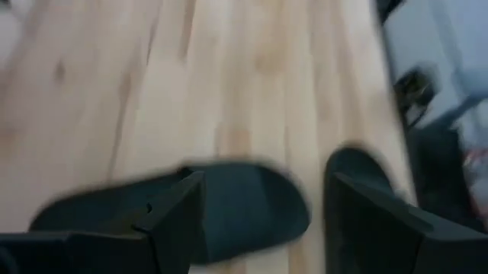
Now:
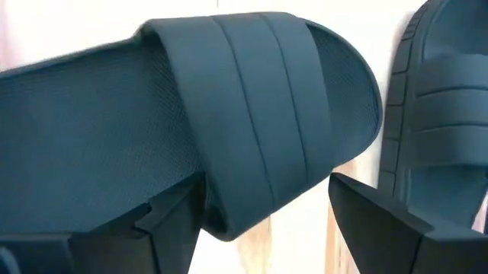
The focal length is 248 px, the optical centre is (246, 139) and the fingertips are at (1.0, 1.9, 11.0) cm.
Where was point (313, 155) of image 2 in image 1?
[256, 229]
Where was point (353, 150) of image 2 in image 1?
[292, 235]
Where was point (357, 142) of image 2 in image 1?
[295, 231]
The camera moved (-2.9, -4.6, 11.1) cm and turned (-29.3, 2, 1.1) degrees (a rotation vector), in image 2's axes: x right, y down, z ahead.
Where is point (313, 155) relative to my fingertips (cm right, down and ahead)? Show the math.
In image 1: (256, 229)
Lens distortion: small
Without the rotation = (256, 229) rotated by (29.3, -2, -1.1) degrees = (247, 98)
Shift in x = 247 − 313 = -66 px
Pixels from centre = 247 − 246 = 1 px
Depth = (focal length × move right − pixels from centre × move ahead) ÷ shift = (248 × (-2.9) − 1 × 11.1) ÷ (-66) = (-719.2 − 11.1) ÷ (-66) = -730.3 ÷ (-66) = 11.1 cm
Right of the camera = (x − centre x) × depth ÷ focal length = (313 − 246) × 11.1 ÷ 248 = 3.0 cm
Down from the camera = (y − centre y) × depth ÷ focal length = (155 − 139) × 11.1 ÷ 248 = 0.7 cm
From the fingertips = (right, down, depth) − fingertips = (3.0, 0.7, 11.1) − (1.0, 1.9, 11.0) = (2.0, -1.2, 0.1) cm
Would the fingertips close on that exact spot? maybe
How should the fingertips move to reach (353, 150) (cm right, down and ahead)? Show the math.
In image 1: (292, 235)
Lens distortion: small
Without the rotation = (292, 235) rotated by (29.3, -2, -1.1) degrees = (281, 103)
Shift in x = 281 − 353 = -72 px
Pixels from centre = 281 − 246 = 35 px
Depth = (focal length × move right − pixels from centre × move ahead) ÷ shift = (248 × (-2.9) − 35 × 11.1) ÷ (-72) = (-719.2 − 388.5) ÷ (-72) = -1107.7 ÷ (-72) = 15.4 cm
Right of the camera = (x − centre x) × depth ÷ focal length = (353 − 246) × 15.4 ÷ 248 = 6.6 cm
Down from the camera = (y − centre y) × depth ÷ focal length = (150 − 139) × 15.4 ÷ 248 = 0.7 cm
From the fingertips = (right, down, depth) − fingertips = (6.6, 0.7, 15.4) − (1.0, 1.9, 11.0) = (5.6, -1.2, 4.4) cm
Would the fingertips close on that exact spot? no
